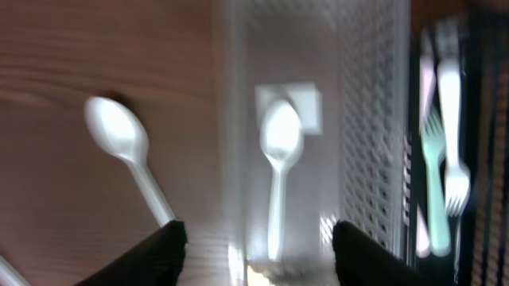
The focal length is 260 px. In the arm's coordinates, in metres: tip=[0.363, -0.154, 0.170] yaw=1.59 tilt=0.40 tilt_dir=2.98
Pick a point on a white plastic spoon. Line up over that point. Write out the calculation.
White plastic spoon: at (281, 138)
Where the gripper would land: (242, 163)
Gap right in the picture ≈ 0.042 m
Gap up in the picture ≈ 0.027 m
Picture right, in the arm's axes = (cos(yaw), sin(yaw)) = (cos(1.59), sin(1.59)) = (-0.019, 1.000)
Picture up, in the arm's axes = (-sin(yaw), cos(yaw)) = (-1.000, -0.019)
Move = gap right × picture right + gap up × picture up = 0.042 × (-0.019, 1.000) + 0.027 × (-1.000, -0.019) = (-0.028, 0.041) m
Target = tip + move = (0.363, -0.154) + (-0.028, 0.041) = (0.335, -0.113) m
Length of the move = √((-0.028)² + 0.041²) = 0.050 m
Lined up before the move (within 0.02 m)? 0.050 ≥ 0.02, so no
